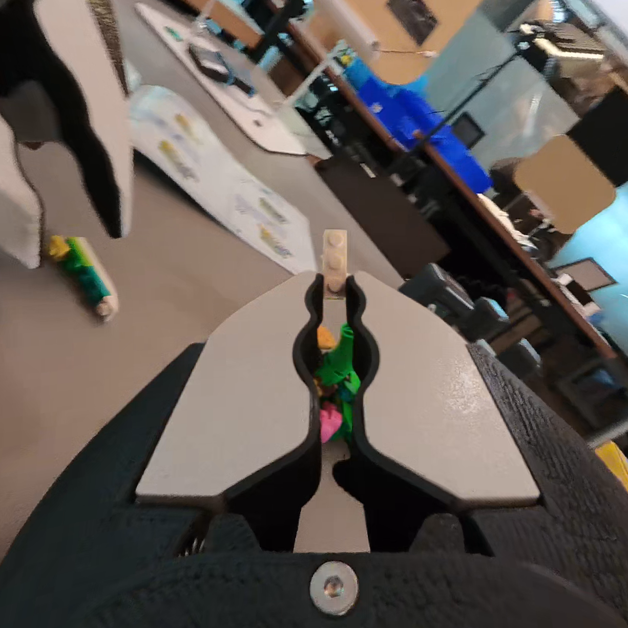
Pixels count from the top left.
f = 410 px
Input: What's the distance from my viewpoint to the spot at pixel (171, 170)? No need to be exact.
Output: 11 inches from the camera.
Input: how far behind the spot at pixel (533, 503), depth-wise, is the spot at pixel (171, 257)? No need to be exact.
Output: Estimated 7 inches.
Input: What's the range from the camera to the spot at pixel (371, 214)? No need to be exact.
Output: Around 27 inches.
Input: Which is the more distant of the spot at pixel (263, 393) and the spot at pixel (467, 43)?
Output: That would be the spot at pixel (467, 43).
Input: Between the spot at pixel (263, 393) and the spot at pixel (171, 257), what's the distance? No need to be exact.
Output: I get 7 inches.
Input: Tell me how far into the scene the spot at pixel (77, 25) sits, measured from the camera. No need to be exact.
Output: I'd estimate 6 inches.
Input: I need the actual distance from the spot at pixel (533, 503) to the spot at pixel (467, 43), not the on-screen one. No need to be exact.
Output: I'd say 175 inches.
